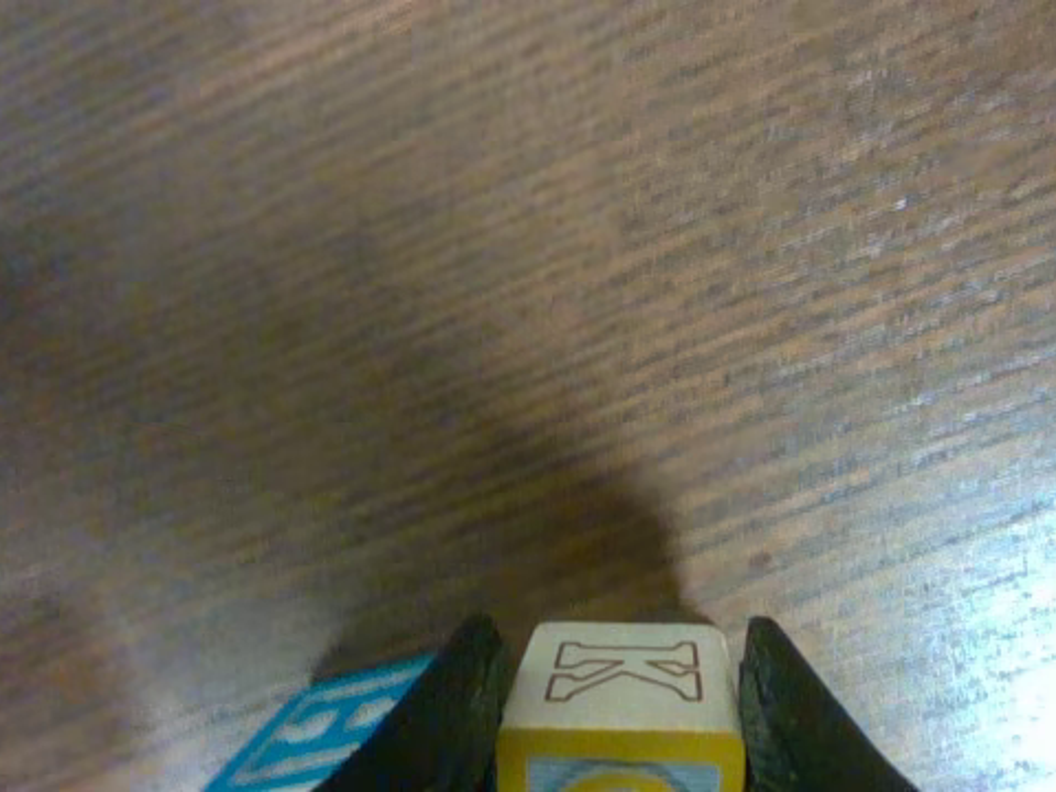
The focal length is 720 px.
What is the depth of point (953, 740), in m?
0.11
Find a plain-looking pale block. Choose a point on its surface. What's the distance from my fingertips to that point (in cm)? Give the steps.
Where the fingertips would meet: pixel (614, 656), depth ≈ 9.5 cm
Plain-looking pale block: pixel (619, 724), depth ≈ 7.9 cm
Ahead = object depth - fingertip depth = 7.9 - 9.5 = -1.6 cm
Right of the fingertips ≈ 0.1 cm
Down from the fingertips ≈ 0.2 cm
Total distance = sqrt(ahead^2 + right^2 + down^2) = sqrt((-1.6)^2 + 0.1^2 + 0.2^2) = 1.6 cm
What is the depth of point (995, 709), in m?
0.11
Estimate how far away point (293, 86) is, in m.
0.11
